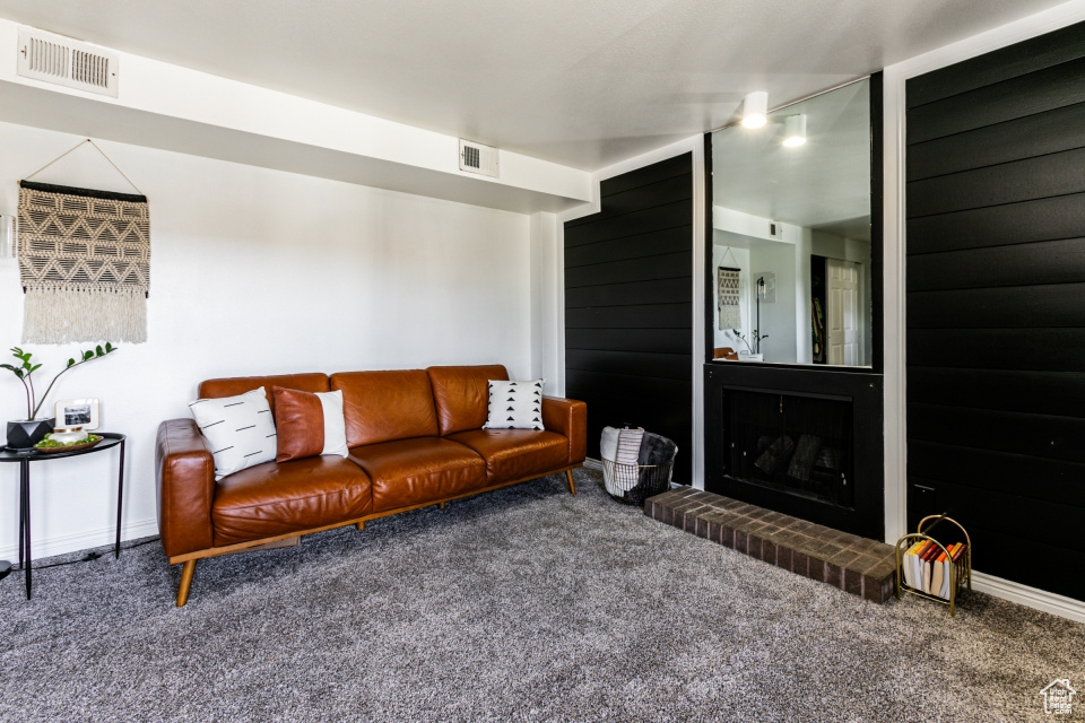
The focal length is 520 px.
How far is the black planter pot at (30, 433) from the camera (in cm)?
229.9
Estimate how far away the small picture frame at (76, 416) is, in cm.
252.5
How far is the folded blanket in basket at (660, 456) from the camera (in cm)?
331.2
